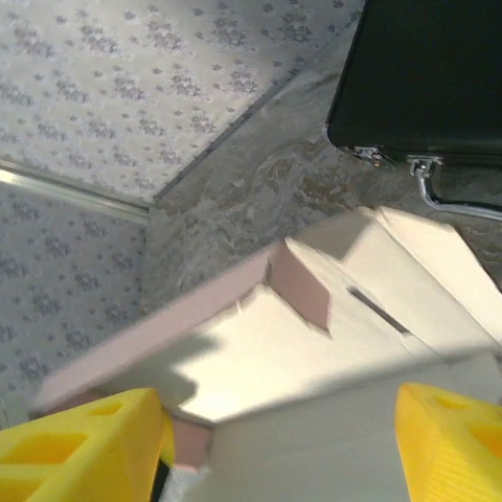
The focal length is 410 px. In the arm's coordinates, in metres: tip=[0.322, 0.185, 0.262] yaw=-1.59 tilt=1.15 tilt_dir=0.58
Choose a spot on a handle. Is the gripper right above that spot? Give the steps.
Handle: pixel (477, 204)
Going straight down, the gripper lands: right of the image
Gap right in the image ≈ -0.040 m
Gap up in the image ≈ 0.151 m
Image right, in the arm's axes = (cos(yaw), sin(yaw)) = (cos(-1.59), sin(-1.59)) = (-0.019, -1.000)
Image up, in the arm's axes = (-sin(yaw), cos(yaw)) = (1.000, -0.019)
Move = gap right × image right + gap up × image up = -0.040 × (-0.019, -1.000) + 0.151 × (1.000, -0.019) = (0.152, 0.037) m
New position = tip + move = (0.322, 0.185) + (0.152, 0.037) = (0.474, 0.222) m
Length of the move = √(0.152² + 0.037²) = 0.156 m
Lined up (within 0.02 m)? 0.156 ≥ 0.02, so no
